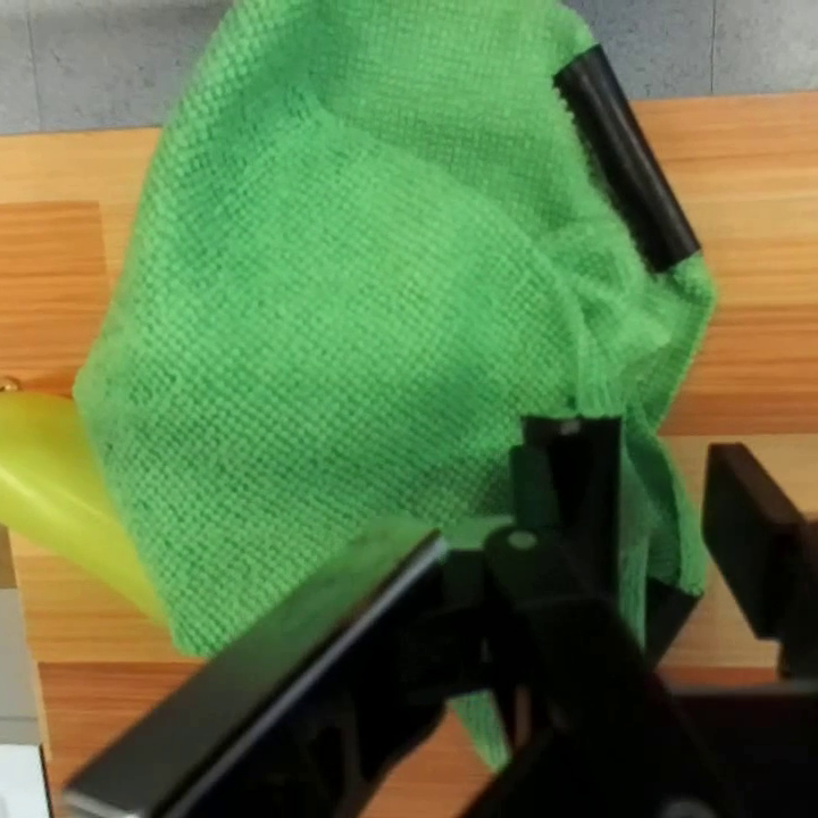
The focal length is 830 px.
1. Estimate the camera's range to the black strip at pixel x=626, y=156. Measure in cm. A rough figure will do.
About 17 cm
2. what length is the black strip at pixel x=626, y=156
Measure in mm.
About 48 mm
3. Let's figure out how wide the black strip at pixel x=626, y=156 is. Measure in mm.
About 11 mm
